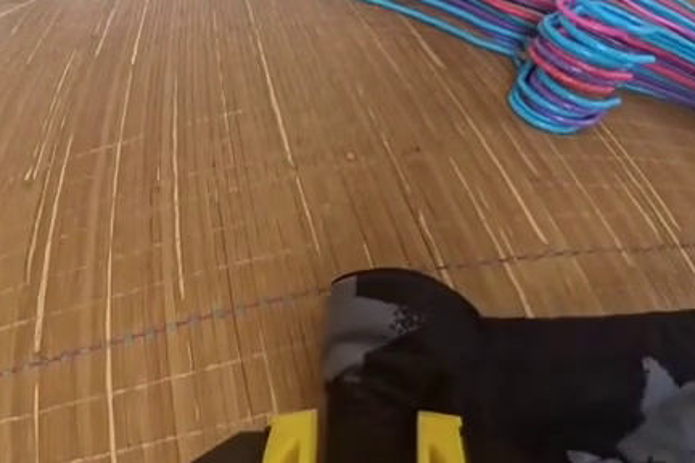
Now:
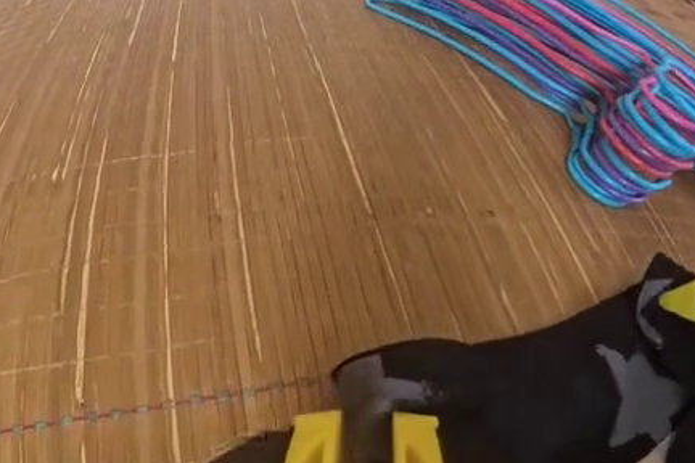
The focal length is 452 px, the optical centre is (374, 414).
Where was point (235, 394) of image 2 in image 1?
[160, 330]
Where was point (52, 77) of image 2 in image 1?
[31, 94]
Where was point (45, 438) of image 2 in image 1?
[10, 382]
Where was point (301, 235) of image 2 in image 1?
[228, 192]
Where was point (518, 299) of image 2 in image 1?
[439, 223]
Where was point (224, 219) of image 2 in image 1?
[163, 188]
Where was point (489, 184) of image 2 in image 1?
[418, 125]
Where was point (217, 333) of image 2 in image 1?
[149, 282]
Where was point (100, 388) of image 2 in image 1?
[53, 337]
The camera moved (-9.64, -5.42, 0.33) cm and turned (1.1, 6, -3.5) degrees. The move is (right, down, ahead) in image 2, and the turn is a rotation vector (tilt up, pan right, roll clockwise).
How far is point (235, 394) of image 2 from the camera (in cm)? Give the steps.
Match in image 1: (160, 330)
Lens distortion: too large to triangulate
Depth ≈ 29.2 cm
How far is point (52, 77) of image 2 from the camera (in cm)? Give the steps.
Match in image 1: (31, 94)
Lens distortion: too large to triangulate
Depth ≈ 38.3 cm
